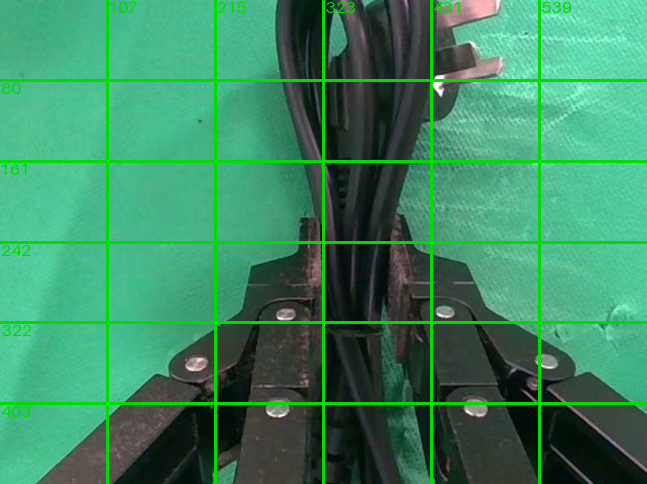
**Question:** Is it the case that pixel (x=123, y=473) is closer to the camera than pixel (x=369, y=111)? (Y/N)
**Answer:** Y

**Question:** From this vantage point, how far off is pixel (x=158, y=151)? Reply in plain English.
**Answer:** Pixel (x=158, y=151) sits about 19.5 centimeters away.

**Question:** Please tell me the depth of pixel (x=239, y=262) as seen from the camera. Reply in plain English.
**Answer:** Roughly 18.9 centimeters from the viewpoint.

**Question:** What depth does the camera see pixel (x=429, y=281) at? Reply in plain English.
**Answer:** That's 13.6 centimeters.

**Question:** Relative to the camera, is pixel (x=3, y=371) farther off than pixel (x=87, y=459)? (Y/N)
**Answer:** Y

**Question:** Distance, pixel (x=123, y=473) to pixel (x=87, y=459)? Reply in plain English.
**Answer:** About 0.7 centimeters apart.

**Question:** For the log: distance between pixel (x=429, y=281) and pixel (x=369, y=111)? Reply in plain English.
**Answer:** 4.3 centimeters

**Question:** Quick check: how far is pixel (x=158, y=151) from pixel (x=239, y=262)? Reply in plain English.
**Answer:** ~4.6 centimeters

